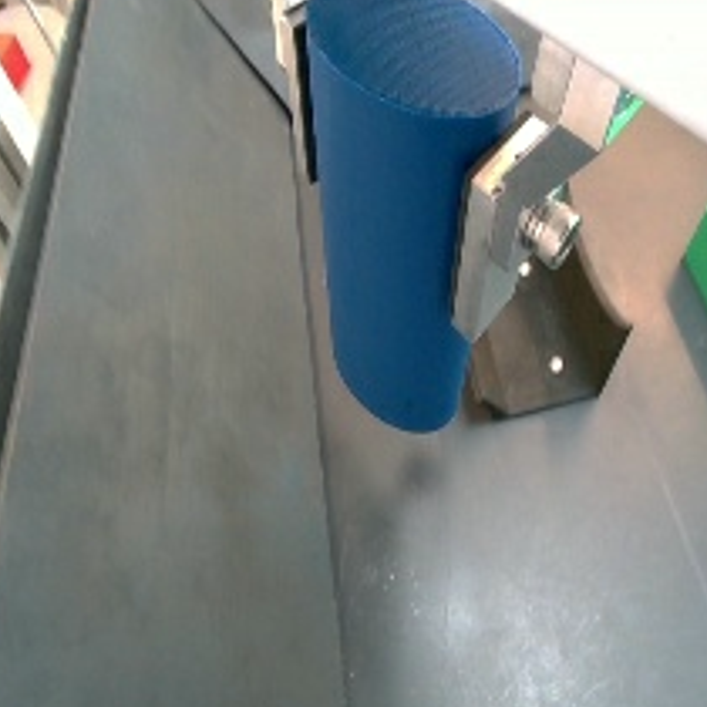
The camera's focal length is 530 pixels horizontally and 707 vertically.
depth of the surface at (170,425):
32.6 cm.
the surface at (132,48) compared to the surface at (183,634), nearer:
The surface at (183,634).
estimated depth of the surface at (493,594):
36.1 cm.
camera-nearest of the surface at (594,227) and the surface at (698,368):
The surface at (698,368).
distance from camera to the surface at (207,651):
28.9 cm.
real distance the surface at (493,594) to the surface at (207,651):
18.8 cm.
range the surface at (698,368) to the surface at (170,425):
40.5 cm.
